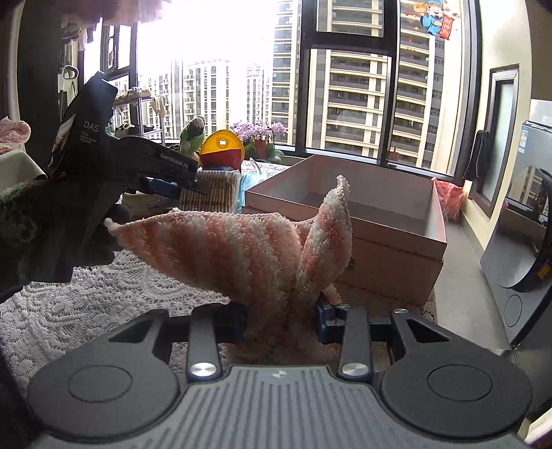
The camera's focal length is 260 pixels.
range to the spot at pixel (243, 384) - 5.6 centimetres
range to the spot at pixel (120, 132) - 214.9 centimetres
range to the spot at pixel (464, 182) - 160.5 centimetres
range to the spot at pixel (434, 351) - 6.1 centimetres
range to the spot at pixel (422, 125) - 165.8 centimetres
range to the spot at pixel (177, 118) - 238.2 centimetres
